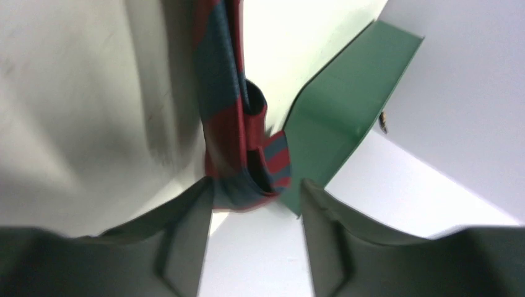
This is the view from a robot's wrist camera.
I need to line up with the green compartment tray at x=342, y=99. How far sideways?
Right by 91 mm.

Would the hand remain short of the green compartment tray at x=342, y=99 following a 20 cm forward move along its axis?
No.

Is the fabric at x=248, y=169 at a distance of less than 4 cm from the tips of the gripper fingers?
Yes.

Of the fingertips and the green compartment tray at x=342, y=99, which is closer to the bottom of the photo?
The fingertips.

